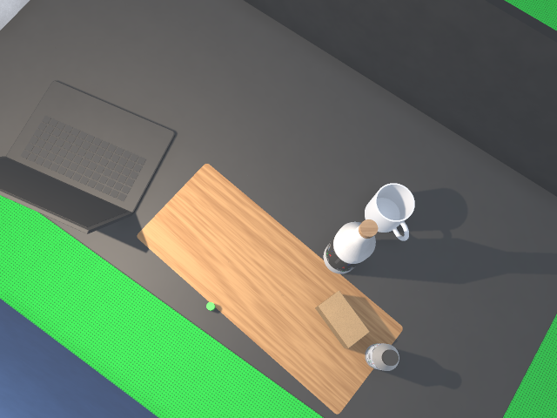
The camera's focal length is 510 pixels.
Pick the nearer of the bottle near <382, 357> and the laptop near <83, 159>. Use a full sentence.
The nearer to the camera, of the bottle near <382, 357> and the laptop near <83, 159>, is the bottle.
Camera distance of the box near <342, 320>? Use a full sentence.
Relative to the camera, the box near <342, 320> sits at a depth of 104.9 centimetres.
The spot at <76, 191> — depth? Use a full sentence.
From the viewpoint of this photo, the spot at <76, 191> is 112.2 centimetres away.
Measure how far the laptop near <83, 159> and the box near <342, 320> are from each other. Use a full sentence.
A straight line from the laptop near <83, 159> to the box near <342, 320> would be 68.4 centimetres long.
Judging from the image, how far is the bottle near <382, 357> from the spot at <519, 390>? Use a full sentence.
The Euclidean distance from the bottle near <382, 357> to the spot at <519, 390> measures 103.3 centimetres.
